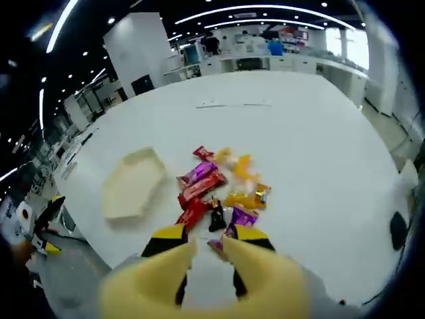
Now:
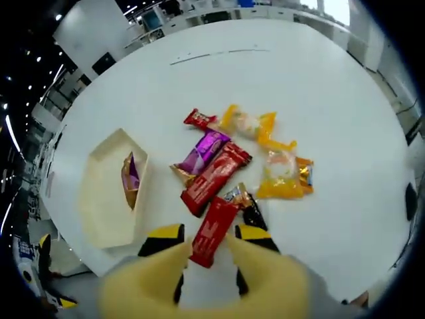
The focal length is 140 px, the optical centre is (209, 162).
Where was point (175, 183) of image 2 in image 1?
[176, 187]
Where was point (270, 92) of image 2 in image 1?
[257, 140]
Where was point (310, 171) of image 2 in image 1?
[265, 193]
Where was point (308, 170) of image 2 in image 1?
[263, 192]
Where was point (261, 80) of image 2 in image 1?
[254, 131]
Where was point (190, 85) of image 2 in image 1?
[205, 128]
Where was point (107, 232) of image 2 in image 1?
[117, 211]
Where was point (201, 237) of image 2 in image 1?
[181, 219]
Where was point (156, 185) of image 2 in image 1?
[164, 188]
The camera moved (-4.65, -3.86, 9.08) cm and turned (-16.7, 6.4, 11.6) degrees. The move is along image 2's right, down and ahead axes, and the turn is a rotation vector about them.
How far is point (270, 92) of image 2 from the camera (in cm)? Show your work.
Same point in image 1: (257, 140)
Lens distortion: too large to triangulate
Estimated depth ≈ 19.6 cm
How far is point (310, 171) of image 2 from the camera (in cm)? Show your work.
Same point in image 1: (265, 193)
Lens distortion: too large to triangulate
Estimated depth ≈ 12.7 cm
